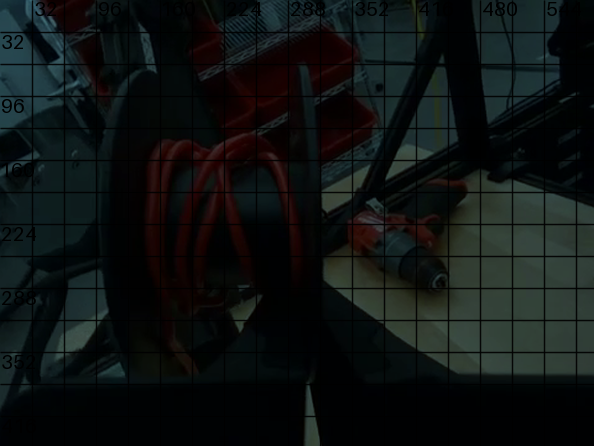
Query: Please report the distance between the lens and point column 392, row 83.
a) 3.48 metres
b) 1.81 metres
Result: a
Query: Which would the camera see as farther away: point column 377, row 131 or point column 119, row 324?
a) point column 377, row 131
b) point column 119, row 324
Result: a
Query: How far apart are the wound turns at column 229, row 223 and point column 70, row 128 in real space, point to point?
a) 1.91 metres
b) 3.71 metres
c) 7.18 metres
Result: b
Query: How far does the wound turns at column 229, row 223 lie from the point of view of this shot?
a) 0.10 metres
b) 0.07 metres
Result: a
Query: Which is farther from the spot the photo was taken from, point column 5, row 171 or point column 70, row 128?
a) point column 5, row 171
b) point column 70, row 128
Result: a
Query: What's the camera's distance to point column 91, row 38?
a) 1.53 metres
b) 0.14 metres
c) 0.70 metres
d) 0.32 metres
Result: a
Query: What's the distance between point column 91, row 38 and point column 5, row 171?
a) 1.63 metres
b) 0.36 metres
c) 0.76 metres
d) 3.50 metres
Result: d
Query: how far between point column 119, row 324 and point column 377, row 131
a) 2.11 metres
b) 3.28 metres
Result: a
